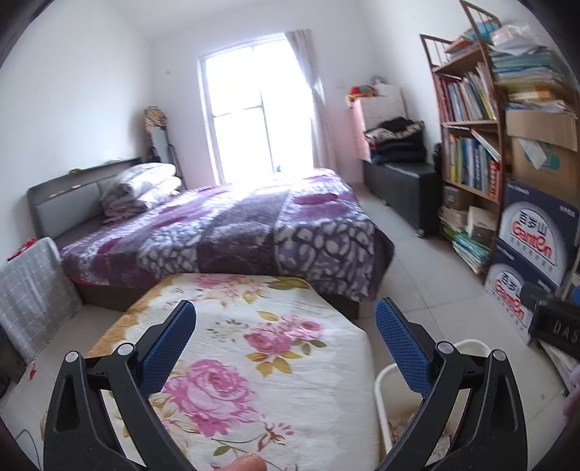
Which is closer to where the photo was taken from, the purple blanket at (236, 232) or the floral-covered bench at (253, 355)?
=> The floral-covered bench.
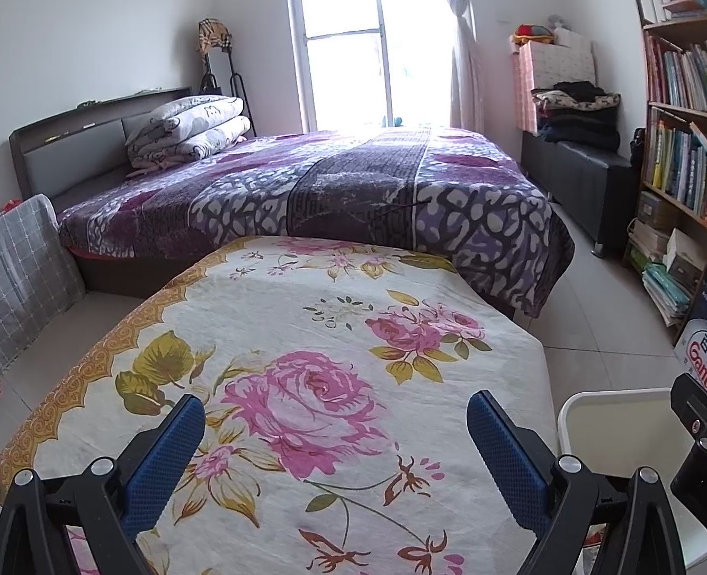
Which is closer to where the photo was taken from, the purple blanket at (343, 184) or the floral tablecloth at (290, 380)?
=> The floral tablecloth.
